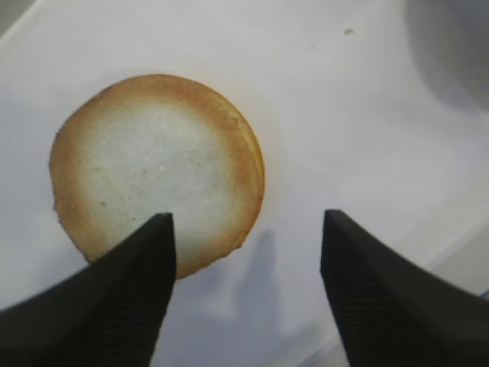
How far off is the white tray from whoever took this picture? About 186 millimeters from the camera.
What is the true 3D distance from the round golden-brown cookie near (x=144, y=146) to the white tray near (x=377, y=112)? Just about 113 millimeters.
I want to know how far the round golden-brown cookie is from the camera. 166 millimeters.
